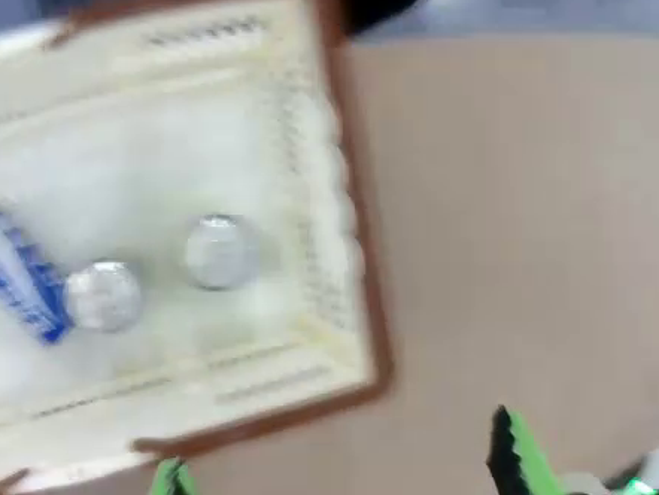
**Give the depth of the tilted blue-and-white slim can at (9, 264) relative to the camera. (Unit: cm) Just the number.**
37.3

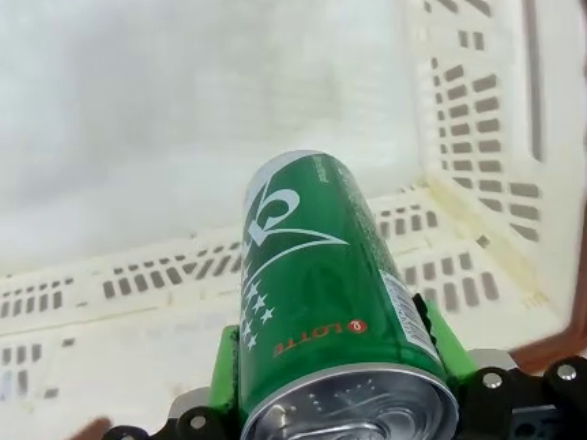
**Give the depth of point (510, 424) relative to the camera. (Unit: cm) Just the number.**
8.5

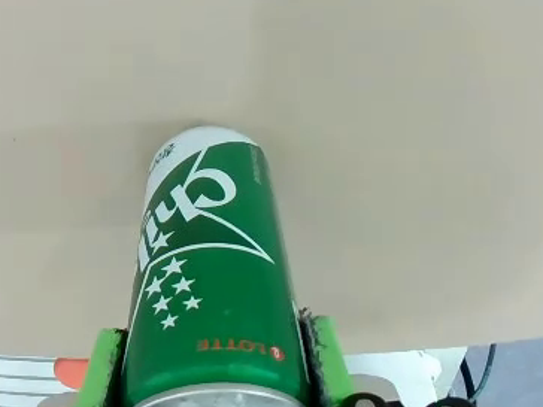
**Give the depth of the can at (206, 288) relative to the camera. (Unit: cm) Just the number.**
13.0

